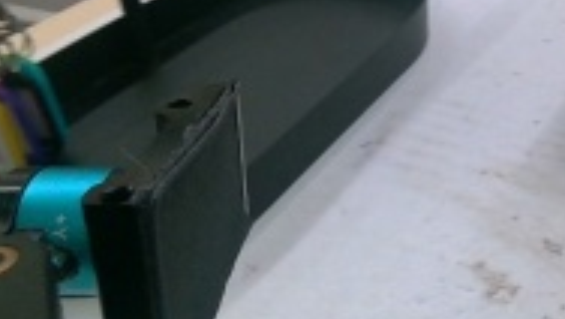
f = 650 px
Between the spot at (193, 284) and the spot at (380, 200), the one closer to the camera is the spot at (193, 284).
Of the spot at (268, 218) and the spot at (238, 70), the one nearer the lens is the spot at (268, 218).
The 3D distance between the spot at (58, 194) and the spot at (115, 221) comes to 0.7 in.
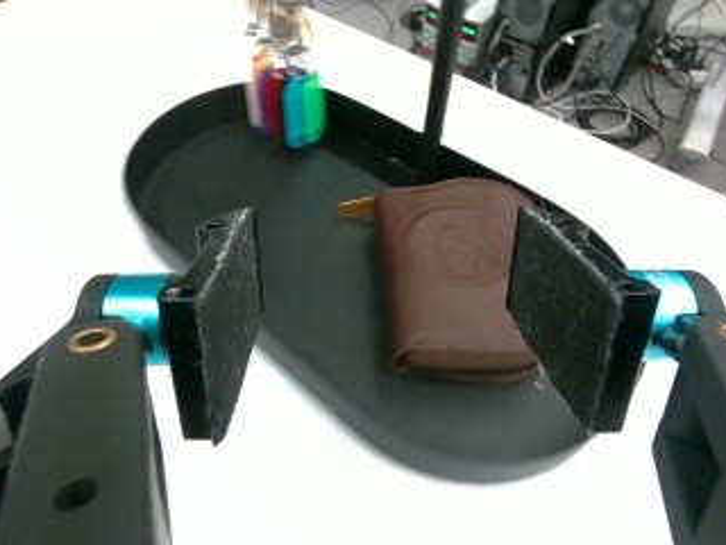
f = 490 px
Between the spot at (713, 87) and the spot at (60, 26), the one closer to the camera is the spot at (60, 26).
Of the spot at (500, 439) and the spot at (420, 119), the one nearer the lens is the spot at (500, 439).
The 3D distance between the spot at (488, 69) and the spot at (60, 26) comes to 48.9 in.
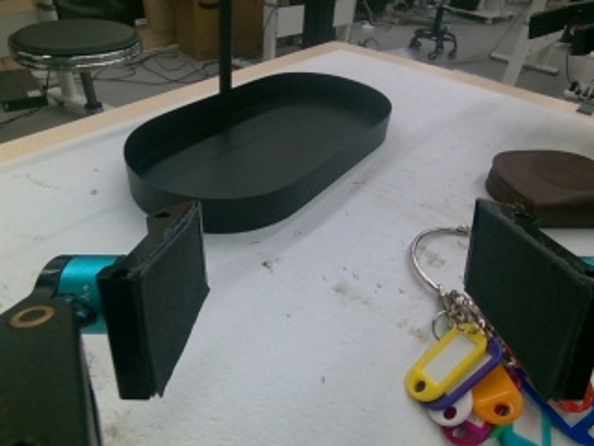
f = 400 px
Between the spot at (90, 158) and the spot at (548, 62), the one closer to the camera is the spot at (90, 158).
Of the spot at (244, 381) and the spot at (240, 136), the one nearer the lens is the spot at (244, 381).
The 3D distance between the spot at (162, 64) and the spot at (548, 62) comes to 107.8 in.
